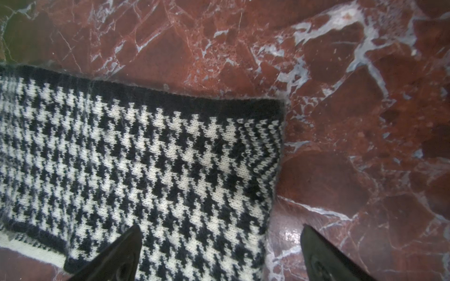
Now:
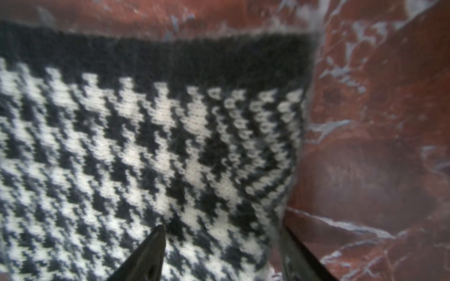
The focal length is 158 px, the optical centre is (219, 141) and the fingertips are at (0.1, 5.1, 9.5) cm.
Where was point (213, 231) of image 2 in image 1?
[233, 204]
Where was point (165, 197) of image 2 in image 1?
[204, 182]
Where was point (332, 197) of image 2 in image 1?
[307, 188]
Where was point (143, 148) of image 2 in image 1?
[196, 151]
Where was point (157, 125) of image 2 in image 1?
[207, 138]
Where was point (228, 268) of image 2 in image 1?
[241, 233]
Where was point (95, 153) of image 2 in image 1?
[166, 153]
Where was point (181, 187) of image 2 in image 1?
[215, 174]
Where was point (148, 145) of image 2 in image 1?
[200, 149]
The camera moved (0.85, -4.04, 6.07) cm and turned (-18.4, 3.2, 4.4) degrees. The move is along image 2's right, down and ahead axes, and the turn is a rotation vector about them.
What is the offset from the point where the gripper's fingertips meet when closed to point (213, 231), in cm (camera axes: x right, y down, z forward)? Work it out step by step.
Same point in image 1: (233, 204)
Lens distortion: small
With the camera's turn undone = (233, 204) rotated by (18.4, -3.2, -4.4) degrees = (226, 149)
Shift in y = 149 - 231 = -82 px
Pixels from centre = 149 - 141 = 8 px
Depth = (focal length * move down - pixels from centre * move ahead) / shift = (158 * (-4.04) - 8 * 6.07) / (-82) = (-638.32 - 48.56) / (-82) = -686.88 / (-82) = 8.4 cm
Right of the camera: about -0.3 cm
Down from the camera: about 4.5 cm
Offset = (right, down, depth) - fingertips = (-0.3, 4.5, 8.4) - (0.1, 5.1, 9.5) = (-0.4, -0.6, -1.1) cm
If I closed now, would that point be between the fingertips? maybe
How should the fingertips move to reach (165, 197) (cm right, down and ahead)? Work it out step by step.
Same point in image 1: (204, 182)
Lens distortion: small
With the camera's turn undone = (204, 182) rotated by (18.4, -3.2, -4.4) degrees = (197, 132)
Shift in y = 132 - 197 = -65 px
Pixels from centre = 132 - 141 = -9 px
Depth = (focal length * move down - pixels from centre * move ahead) / shift = (158 * (-4.04) - (-9) * 6.07) / (-65) = (-638.32 - (-54.63)) / (-65) = -583.69 / (-65) = 9.0 cm
Right of the camera: about -3.1 cm
Down from the camera: about 2.9 cm
Offset = (right, down, depth) - fingertips = (-3.1, 2.9, 9.0) - (0.1, 5.1, 9.5) = (-3.2, -2.2, -0.5) cm
If I closed now, would that point be between the fingertips? no
